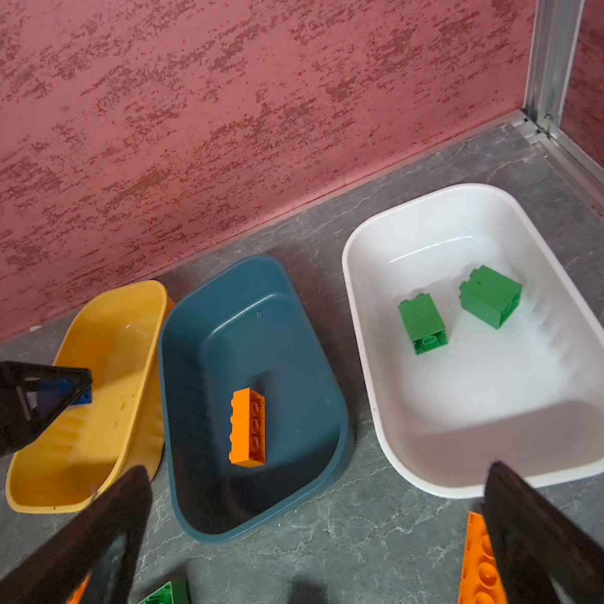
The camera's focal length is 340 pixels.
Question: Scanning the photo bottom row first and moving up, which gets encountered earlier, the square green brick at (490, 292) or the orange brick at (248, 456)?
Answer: the orange brick

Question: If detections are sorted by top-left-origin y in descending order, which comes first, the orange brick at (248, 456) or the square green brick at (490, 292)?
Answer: the orange brick

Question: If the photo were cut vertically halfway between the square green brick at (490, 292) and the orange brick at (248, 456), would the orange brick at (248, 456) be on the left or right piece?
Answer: left

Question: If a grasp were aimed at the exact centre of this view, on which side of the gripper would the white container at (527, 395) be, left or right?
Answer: right

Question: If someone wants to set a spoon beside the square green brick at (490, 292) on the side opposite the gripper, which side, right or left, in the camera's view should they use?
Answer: right

